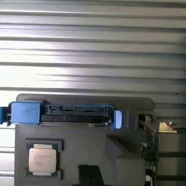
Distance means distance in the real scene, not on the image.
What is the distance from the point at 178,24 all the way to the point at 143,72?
3.63 inches

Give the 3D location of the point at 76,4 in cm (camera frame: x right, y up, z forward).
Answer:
(-2.7, 14.1, 37.1)

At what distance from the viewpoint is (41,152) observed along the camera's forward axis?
33.5 centimetres

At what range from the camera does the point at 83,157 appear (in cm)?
35.6

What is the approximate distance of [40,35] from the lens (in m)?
0.364

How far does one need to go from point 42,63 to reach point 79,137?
0.439ft

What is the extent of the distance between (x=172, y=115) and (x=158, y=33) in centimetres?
13.4

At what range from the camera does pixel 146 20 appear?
1.242ft

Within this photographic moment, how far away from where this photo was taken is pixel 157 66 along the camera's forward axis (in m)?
0.379

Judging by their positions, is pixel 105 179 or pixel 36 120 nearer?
pixel 36 120

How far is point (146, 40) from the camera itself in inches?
14.90

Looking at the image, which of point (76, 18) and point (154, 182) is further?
point (76, 18)

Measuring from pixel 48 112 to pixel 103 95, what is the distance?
6.85 inches

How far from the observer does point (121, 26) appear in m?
0.376

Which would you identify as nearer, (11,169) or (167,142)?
(11,169)

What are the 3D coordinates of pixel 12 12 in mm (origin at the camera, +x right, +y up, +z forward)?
(-130, 130, 363)

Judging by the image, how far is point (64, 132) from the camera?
0.354 meters

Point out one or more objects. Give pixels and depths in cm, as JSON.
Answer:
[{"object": "grey holder", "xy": [130, 114], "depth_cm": 36.5}, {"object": "hard drive", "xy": [58, 113], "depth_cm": 20.6}]
